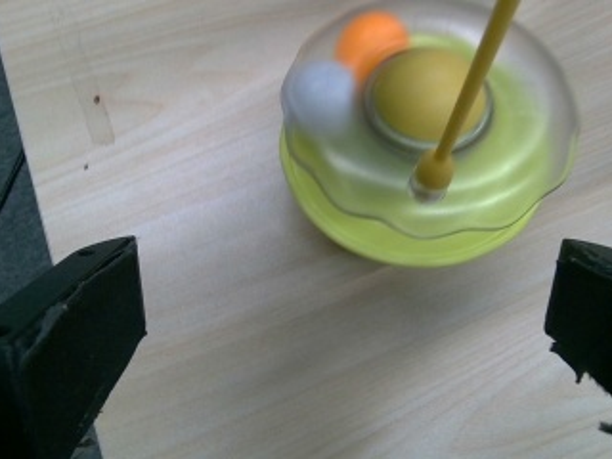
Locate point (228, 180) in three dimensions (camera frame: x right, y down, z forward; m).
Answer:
(-0.032, -0.020, 0.173)

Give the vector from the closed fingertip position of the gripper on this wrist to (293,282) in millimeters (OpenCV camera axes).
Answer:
(-14, 13, 48)

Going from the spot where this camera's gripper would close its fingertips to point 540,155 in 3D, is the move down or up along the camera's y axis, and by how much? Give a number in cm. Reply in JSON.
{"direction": "up", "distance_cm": 2.8}

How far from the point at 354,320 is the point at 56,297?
0.365 feet

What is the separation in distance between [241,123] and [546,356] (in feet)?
0.50

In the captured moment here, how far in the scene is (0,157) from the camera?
844 millimetres

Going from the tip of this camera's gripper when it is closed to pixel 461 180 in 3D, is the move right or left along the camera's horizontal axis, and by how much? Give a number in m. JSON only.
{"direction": "right", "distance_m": 0.032}

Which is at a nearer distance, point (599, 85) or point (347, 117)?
point (347, 117)

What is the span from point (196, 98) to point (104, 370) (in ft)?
0.45

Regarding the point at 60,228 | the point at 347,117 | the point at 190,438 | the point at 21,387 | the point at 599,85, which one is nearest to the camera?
the point at 21,387

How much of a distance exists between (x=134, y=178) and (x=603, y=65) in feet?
0.71

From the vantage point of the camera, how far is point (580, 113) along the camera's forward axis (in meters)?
0.18

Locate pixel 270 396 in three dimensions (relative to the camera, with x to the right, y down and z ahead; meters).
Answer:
(-0.013, 0.061, 0.150)

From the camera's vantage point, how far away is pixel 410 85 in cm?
11.6

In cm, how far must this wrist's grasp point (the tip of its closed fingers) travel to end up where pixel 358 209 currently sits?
1.4

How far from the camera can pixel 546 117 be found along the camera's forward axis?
11.7cm

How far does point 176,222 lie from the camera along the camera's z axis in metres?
0.17

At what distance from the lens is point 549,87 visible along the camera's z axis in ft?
0.39

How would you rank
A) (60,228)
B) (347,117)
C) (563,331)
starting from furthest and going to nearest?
(60,228)
(347,117)
(563,331)

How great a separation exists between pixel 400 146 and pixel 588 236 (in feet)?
0.35

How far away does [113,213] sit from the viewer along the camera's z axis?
0.17m

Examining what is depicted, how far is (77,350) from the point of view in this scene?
6.8 centimetres

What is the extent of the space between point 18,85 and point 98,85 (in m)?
0.04

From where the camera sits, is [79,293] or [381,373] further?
[381,373]

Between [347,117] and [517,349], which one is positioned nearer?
[347,117]

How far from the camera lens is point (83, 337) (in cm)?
6.9

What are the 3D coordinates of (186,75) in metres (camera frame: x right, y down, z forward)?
(-0.054, -0.069, 0.186)
